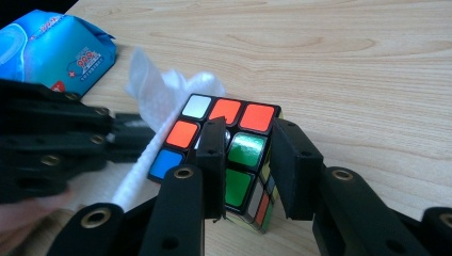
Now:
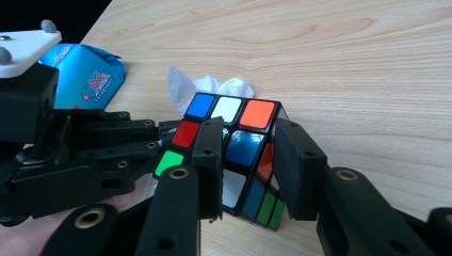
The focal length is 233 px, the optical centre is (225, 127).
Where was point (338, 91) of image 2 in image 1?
[340, 102]
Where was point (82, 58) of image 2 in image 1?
[73, 31]
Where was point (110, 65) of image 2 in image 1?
[102, 44]
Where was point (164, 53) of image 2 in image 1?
[162, 41]
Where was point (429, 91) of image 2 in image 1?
[422, 113]
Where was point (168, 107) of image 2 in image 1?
hidden
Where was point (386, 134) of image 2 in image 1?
[383, 148]
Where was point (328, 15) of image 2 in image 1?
[334, 30]
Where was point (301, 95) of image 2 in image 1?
[304, 102]
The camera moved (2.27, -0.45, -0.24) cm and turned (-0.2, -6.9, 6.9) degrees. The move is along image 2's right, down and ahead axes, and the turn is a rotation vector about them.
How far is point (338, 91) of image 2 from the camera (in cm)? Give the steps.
Same point in image 1: (340, 102)
Lens distortion: small
Without the rotation = (340, 102) rotated by (0.2, 6.9, -6.9) degrees = (373, 83)
Disparity in x = 373 - 338 = 35 px
Pixels from centre = 373 - 225 = 148 px
Depth = (focal length * move right - pixels from centre * move ahead) / disparity = (233 * 2.27 - 148 * (-0.24)) / 35 = (528.91 - (-35.52)) / 35 = 564.43 / 35 = 16.1 cm
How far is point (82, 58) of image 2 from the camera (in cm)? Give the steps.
Same point in image 1: (73, 31)
Lens distortion: small
Without the rotation = (73, 31) rotated by (0.2, 6.9, -6.9) degrees = (101, 53)
Disparity in x = 101 - 82 = 19 px
Pixels from centre = 101 - 225 = -124 px
Depth = (focal length * move right - pixels from centre * move ahead) / disparity = (233 * 2.27 - (-124) * (-0.24)) / 19 = (528.91 - 29.76) / 19 = 499.15 / 19 = 26.3 cm
